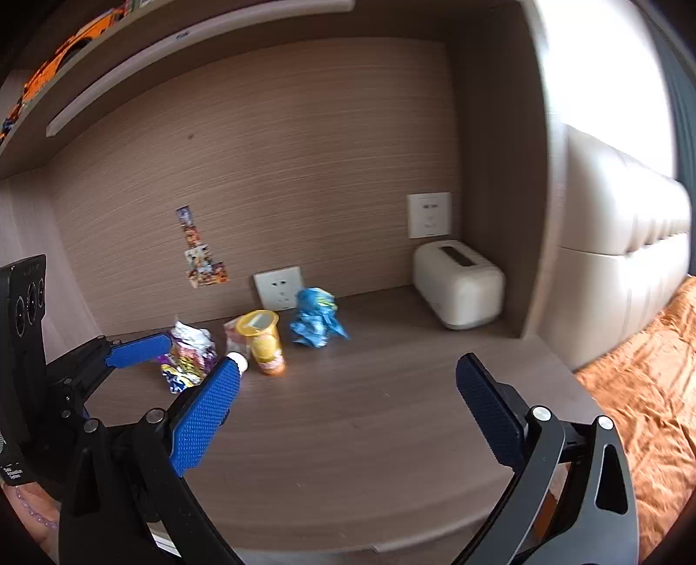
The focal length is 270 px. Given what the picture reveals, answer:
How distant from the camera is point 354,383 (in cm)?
33.8

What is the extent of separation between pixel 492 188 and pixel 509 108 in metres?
0.14

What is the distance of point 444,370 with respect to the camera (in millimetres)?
331

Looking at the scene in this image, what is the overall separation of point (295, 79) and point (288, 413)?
49.6 centimetres

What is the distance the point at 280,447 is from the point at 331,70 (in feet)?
1.78

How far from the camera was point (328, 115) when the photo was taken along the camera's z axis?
37.0 cm

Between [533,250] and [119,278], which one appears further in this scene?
[119,278]

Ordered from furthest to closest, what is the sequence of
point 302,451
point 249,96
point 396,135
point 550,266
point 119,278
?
point 119,278 → point 396,135 → point 249,96 → point 550,266 → point 302,451

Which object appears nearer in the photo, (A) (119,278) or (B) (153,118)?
(B) (153,118)

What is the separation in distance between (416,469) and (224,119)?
550 millimetres

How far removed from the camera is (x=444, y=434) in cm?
24.7

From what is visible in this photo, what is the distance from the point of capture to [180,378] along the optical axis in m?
0.33

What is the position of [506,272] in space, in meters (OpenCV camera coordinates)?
(0.252, -0.020, 0.369)

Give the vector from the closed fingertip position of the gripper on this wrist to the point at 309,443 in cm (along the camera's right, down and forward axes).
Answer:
(-4.3, 14.1, 13.2)

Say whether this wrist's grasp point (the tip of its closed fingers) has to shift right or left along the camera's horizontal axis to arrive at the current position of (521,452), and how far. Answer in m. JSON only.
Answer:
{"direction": "right", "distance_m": 0.049}

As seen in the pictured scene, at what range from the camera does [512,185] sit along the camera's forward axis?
310mm

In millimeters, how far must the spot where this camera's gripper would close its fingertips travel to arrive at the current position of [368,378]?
231

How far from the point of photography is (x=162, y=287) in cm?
46.2

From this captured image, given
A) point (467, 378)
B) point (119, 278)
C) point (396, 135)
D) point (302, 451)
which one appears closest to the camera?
point (467, 378)

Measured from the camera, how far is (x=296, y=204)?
17.11 inches

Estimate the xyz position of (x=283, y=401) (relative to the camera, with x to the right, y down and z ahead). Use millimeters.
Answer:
(-83, 152, 319)

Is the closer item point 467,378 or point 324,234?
point 467,378

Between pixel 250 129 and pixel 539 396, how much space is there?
0.58 m

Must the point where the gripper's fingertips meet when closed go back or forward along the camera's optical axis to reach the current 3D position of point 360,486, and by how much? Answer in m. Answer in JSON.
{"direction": "forward", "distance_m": 0.080}

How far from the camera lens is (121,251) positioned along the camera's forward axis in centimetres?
40.7

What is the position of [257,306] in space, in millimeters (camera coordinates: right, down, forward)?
(-179, 41, 514)

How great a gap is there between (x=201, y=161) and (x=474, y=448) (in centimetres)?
56.3
